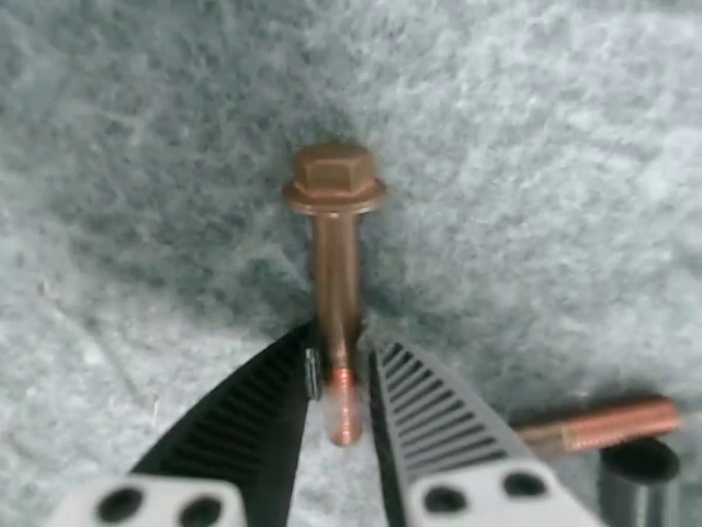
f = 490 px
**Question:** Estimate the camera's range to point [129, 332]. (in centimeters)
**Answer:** I'd estimate 12.5 centimeters.

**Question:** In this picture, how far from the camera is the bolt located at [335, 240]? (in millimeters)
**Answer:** I'd say 102 millimeters.

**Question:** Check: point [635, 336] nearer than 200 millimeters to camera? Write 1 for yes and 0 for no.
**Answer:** 1

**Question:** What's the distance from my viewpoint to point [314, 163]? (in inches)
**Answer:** About 3.7 inches from the camera.

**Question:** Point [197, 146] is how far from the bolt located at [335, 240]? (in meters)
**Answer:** Close to 0.036 meters.

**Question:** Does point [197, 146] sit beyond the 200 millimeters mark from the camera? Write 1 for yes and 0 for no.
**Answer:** 0

